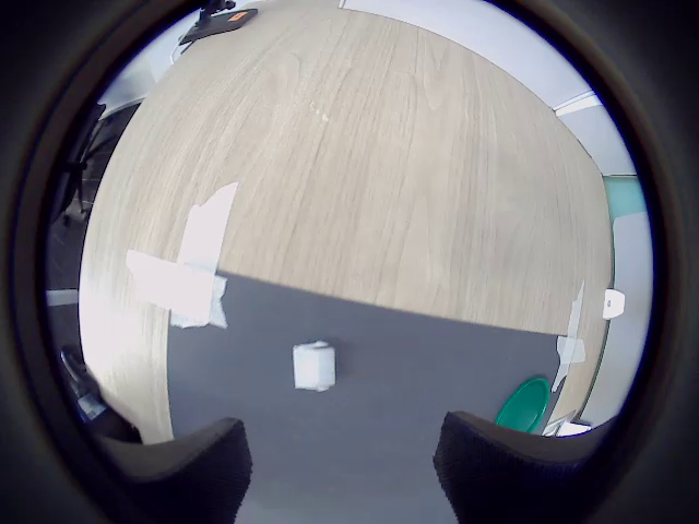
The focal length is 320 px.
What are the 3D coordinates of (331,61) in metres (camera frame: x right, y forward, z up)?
(-0.018, 0.199, 0.181)

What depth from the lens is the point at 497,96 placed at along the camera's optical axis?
23.7cm

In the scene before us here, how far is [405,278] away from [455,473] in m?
0.150

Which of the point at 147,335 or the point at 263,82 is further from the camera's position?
the point at 263,82

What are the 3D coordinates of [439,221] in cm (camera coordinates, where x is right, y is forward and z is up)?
(6.1, 20.9, 3.5)

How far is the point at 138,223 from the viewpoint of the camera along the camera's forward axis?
0.163m

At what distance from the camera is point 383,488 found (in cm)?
18.9

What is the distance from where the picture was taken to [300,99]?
193mm

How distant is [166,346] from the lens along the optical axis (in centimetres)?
16.5

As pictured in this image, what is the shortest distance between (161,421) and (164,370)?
0.182 ft

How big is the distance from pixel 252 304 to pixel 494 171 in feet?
0.702

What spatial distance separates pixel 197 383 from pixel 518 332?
0.832ft

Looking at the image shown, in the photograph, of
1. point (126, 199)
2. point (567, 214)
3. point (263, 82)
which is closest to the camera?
point (126, 199)

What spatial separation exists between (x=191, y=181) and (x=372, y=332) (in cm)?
16.0

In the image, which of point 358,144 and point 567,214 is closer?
point 358,144

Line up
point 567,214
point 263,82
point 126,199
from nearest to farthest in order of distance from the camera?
point 126,199 → point 263,82 → point 567,214

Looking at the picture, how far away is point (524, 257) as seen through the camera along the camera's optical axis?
226 millimetres

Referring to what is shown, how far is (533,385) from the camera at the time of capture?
0.222 m

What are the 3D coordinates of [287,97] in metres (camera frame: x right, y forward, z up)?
(-0.049, 0.191, 0.131)

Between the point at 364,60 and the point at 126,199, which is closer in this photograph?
the point at 126,199

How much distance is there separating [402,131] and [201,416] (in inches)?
10.17

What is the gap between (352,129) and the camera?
0.199 metres

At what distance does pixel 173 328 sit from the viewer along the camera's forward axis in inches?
6.59
